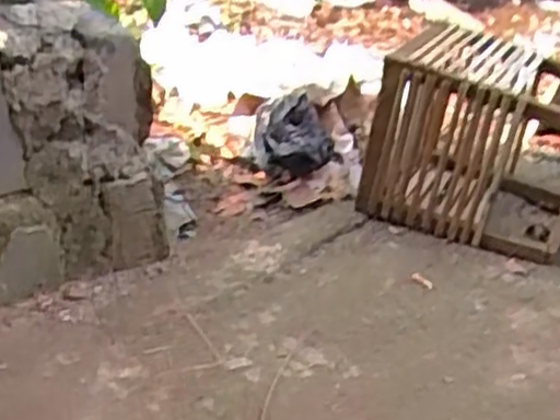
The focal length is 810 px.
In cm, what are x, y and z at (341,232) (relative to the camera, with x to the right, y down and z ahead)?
(11.1, 4.0, 146.2)

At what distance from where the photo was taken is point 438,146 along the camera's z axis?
1.439 metres

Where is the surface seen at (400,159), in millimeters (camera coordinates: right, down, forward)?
(220, -93, 1473)

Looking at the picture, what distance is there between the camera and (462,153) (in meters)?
1.444

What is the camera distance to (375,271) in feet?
4.363

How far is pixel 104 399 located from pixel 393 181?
0.698m

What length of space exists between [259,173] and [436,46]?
0.417m

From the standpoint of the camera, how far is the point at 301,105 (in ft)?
5.480

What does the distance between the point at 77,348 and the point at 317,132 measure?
28.25 inches

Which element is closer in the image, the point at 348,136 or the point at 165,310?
the point at 165,310

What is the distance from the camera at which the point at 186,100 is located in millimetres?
1829

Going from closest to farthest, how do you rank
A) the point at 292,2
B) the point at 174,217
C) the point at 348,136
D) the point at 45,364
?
1. the point at 45,364
2. the point at 174,217
3. the point at 348,136
4. the point at 292,2

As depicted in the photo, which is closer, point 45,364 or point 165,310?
point 45,364

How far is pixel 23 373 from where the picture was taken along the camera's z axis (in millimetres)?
1031

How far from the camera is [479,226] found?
143.2cm

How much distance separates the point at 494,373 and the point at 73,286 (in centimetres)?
61.8

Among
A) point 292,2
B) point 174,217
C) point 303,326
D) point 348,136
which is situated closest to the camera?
point 303,326

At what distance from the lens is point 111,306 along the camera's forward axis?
3.885 feet

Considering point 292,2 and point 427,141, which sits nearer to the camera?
point 427,141

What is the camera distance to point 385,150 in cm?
147.4

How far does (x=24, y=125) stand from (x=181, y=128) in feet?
1.944

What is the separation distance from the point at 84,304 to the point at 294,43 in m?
1.195

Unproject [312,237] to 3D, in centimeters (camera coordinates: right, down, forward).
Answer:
(5.6, 4.9, 141.8)
